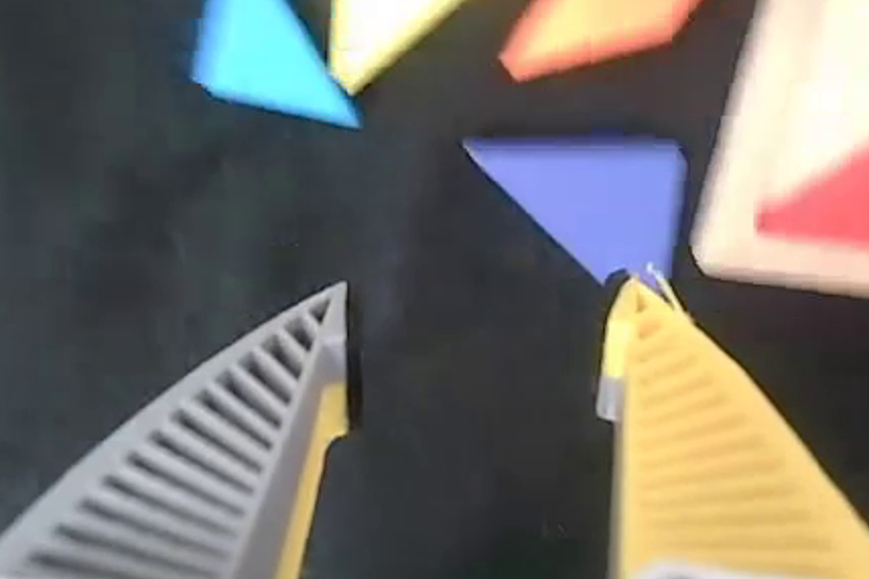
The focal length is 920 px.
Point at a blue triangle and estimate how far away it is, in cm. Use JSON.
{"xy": [254, 57], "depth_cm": 20.1}
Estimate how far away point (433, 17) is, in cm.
19.9
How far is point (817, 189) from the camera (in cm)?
21.1
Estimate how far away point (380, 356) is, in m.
0.231
